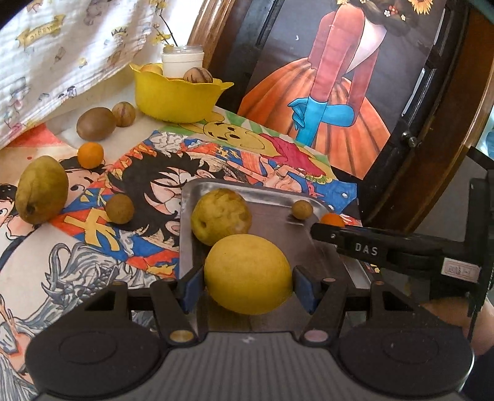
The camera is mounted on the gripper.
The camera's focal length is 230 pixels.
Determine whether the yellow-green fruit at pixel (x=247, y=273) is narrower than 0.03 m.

no

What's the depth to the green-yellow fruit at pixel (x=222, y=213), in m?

0.182 m

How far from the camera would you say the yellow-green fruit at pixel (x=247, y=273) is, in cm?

12.5 cm

